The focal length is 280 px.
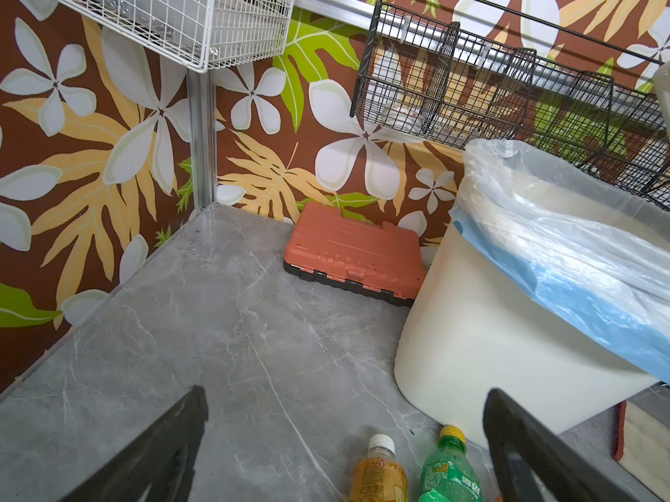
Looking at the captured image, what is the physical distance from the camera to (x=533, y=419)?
76mm

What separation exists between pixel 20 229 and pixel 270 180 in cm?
39.9

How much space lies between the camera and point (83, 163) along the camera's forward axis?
1.176 ft

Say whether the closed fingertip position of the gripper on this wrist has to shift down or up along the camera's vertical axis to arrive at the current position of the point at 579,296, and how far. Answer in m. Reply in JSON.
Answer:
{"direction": "up", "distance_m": 0.021}

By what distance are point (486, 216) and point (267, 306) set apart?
0.354m

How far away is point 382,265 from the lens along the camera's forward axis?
0.519m

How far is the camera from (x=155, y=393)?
13.27 inches

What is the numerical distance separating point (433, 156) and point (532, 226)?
39.9 cm

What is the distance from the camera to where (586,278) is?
0.184 meters

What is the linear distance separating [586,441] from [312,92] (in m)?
0.690

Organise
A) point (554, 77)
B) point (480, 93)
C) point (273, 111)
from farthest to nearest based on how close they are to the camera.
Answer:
point (273, 111)
point (480, 93)
point (554, 77)

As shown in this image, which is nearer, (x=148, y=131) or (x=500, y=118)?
(x=148, y=131)

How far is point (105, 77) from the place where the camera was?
357mm

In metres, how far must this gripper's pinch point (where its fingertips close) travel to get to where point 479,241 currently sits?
0.183

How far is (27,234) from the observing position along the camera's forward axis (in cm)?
31.8

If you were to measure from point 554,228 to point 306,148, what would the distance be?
1.587 ft

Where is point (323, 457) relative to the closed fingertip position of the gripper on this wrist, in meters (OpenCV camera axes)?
(-0.014, 0.170, 0.231)

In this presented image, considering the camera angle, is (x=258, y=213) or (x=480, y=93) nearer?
(x=480, y=93)

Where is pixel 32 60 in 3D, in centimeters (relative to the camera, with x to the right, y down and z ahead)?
(-28.9, -17.1, 27.8)

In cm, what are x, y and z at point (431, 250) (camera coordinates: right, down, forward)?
(23.3, -0.1, 67.6)

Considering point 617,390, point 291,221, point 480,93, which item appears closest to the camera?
point 617,390

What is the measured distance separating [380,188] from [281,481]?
496 millimetres

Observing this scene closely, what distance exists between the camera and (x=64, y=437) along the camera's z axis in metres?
0.291

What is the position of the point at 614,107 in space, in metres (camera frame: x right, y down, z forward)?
(0.449, -0.216, 0.438)

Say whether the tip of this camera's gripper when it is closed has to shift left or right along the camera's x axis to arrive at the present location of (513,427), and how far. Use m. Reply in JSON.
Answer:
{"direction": "right", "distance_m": 0.046}

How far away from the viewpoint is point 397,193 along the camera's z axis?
61.1 cm

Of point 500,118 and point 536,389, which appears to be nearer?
point 536,389
